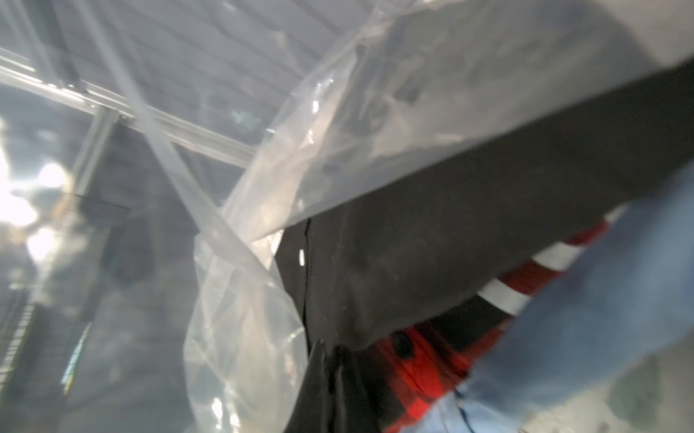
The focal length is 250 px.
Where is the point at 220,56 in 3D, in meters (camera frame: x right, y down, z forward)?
(-0.221, -0.261, 0.420)

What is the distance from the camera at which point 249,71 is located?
1.461ft

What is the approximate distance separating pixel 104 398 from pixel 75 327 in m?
0.135

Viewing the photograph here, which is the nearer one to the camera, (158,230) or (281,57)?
(281,57)

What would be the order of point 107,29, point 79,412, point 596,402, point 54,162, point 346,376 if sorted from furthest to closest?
point 54,162 > point 79,412 > point 107,29 > point 596,402 > point 346,376

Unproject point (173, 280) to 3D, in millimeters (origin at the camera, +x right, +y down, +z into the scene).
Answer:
(-390, 134, 542)

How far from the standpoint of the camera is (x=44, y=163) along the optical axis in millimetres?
455

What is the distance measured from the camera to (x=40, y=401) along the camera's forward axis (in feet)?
1.290

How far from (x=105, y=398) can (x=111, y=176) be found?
40.7 cm

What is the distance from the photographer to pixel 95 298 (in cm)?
45.8

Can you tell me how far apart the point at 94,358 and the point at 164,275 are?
0.548ft

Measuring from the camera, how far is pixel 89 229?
0.470 meters

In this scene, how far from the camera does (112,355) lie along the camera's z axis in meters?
0.460

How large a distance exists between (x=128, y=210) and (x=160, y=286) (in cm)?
16.8

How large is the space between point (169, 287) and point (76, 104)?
413mm

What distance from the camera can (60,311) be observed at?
1.397 feet

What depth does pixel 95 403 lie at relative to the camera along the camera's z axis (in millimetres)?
436

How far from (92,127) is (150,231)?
0.778 feet

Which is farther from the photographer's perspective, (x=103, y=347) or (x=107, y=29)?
(x=103, y=347)

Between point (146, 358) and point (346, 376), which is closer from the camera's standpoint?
point (346, 376)

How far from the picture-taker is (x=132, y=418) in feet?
1.517

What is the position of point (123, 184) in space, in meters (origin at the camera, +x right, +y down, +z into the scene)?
(-0.493, -0.066, 0.522)

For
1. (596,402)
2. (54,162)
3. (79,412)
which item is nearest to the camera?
(596,402)
